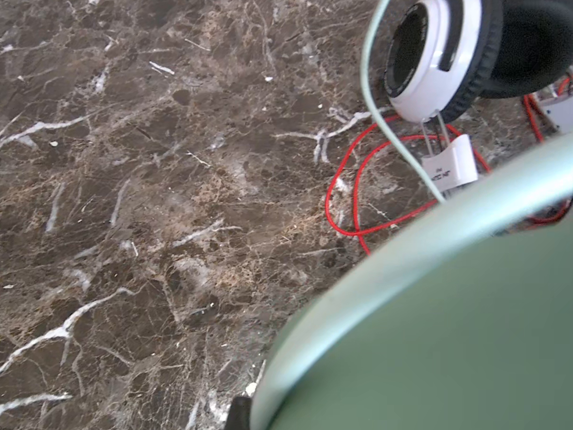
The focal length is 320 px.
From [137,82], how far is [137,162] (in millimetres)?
77

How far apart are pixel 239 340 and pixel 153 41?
279 millimetres

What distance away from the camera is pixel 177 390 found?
0.24 m

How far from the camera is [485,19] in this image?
243 mm

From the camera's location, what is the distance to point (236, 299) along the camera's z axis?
26.5 cm

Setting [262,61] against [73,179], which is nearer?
[73,179]

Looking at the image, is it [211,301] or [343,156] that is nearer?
[211,301]

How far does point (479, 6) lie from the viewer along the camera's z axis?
0.800 feet

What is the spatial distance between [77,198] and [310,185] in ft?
0.68

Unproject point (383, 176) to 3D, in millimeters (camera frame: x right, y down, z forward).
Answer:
(90, -33, 312)

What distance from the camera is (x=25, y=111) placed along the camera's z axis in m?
0.28

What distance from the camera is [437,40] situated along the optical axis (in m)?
0.25

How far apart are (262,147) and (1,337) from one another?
0.860ft

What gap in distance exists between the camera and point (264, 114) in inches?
12.25

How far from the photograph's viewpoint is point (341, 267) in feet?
0.93

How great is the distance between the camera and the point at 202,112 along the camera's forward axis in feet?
0.99

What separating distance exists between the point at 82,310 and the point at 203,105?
0.20 metres

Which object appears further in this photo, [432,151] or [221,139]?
[432,151]

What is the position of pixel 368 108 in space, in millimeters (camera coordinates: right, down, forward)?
(79, -97, 328)

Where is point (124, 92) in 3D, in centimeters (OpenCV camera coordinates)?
(-15.4, -10.8, 29.7)

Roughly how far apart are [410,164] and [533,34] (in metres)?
0.12
